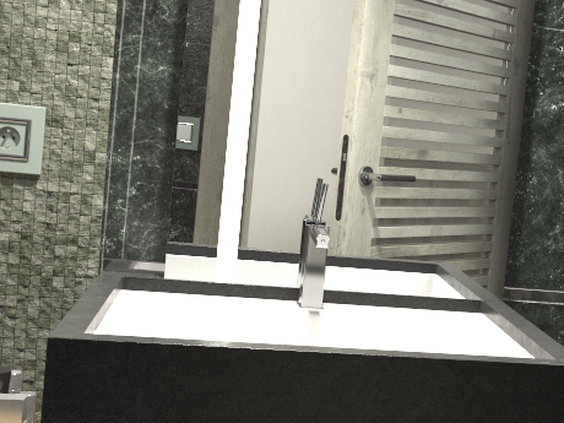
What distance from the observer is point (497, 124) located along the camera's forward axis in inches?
84.8

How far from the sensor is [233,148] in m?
2.14

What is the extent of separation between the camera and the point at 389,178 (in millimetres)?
2156

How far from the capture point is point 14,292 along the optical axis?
2193 mm

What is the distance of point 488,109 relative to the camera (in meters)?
2.15

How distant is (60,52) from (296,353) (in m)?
0.87

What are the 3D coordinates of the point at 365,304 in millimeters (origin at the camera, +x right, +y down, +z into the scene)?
(169, 188, 2178)

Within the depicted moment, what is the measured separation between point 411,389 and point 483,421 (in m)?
0.13

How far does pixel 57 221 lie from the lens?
2.19 metres

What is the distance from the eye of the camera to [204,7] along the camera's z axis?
2112mm

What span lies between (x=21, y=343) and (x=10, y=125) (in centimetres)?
42

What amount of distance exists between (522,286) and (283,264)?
509mm

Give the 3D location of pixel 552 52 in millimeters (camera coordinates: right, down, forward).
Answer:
(562, -336, 2189)

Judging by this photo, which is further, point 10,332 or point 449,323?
point 10,332

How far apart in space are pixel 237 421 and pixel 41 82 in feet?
2.85

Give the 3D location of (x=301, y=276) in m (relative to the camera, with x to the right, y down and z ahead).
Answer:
(0.04, 0.13, 2.12)

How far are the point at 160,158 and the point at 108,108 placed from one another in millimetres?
134

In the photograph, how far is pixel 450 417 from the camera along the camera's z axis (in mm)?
1619

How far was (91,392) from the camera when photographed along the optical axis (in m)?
1.59
